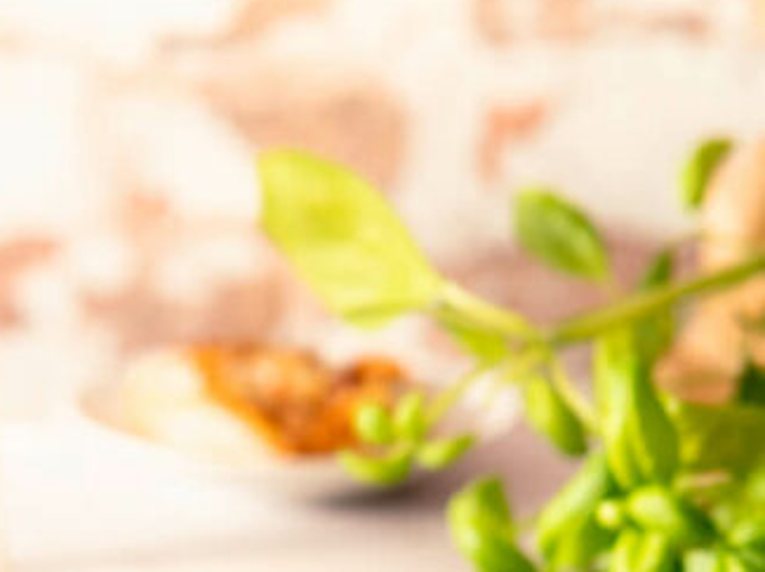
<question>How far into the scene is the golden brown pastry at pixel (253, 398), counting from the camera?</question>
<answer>Around 1.58 metres.</answer>
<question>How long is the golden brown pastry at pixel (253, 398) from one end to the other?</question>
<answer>Looks like 0.10 metres.</answer>
